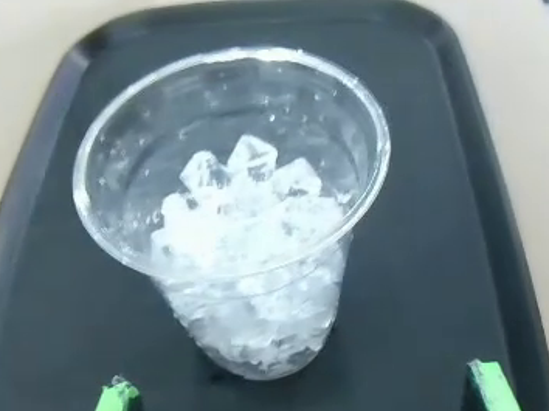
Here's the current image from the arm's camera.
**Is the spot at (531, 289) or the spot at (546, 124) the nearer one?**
The spot at (531, 289).

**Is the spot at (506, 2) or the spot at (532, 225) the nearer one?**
The spot at (532, 225).

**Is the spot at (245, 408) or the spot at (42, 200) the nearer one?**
The spot at (245, 408).

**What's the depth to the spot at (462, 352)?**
About 21.2 centimeters.

